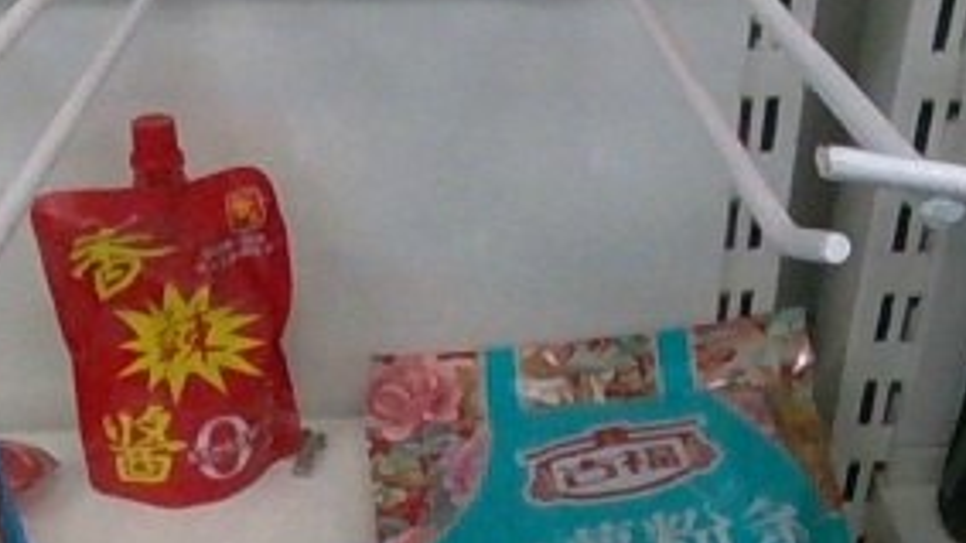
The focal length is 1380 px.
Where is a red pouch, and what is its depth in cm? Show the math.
Pixel: (165, 268)
Endpoints: (64, 333), (291, 283)
Size in the image = √((291 − 64)² + (333 − 283)²) = 232 px
Actual size ≈ 9.3 cm
Distance from the camera = focal length × actual size / size in the image = 1380 × 9.3 / 232 = 55.3 cm
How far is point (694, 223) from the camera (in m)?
0.609
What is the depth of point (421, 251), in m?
0.603
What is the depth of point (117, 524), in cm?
58.1
